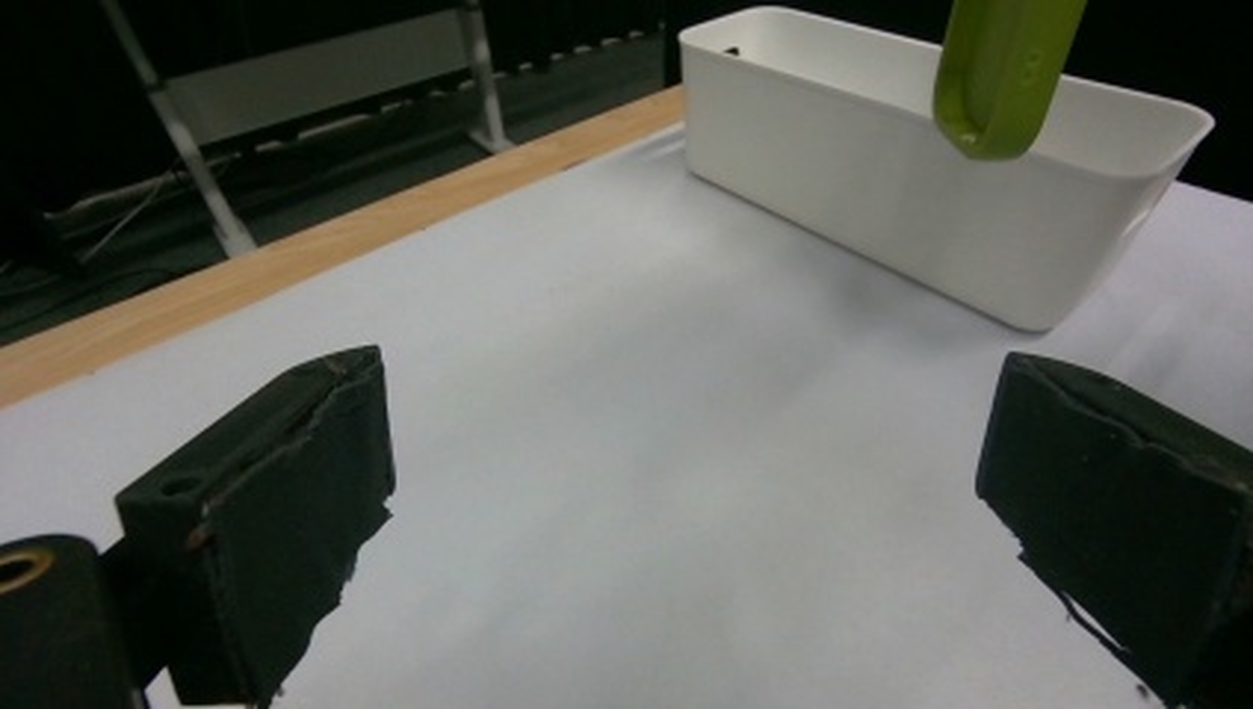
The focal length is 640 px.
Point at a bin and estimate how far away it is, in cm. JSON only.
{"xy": [920, 193], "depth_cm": 32.9}
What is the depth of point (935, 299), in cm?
35.5
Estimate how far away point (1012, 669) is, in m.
0.216
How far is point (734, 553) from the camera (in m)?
0.249
